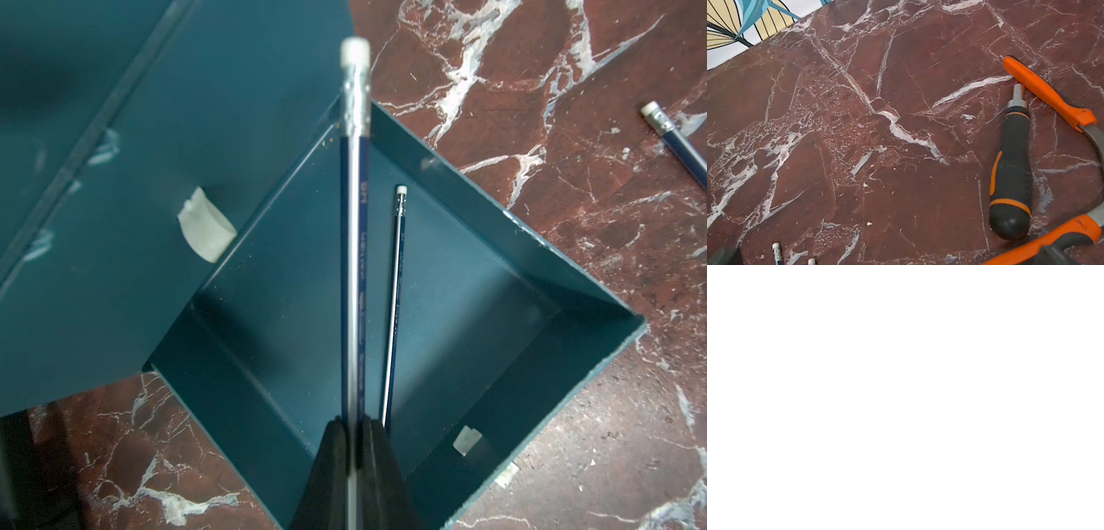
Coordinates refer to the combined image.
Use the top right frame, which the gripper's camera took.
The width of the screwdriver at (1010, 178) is 3 cm.
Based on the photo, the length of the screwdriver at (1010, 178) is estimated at 15 cm.
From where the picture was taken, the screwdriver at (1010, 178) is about 27 cm away.
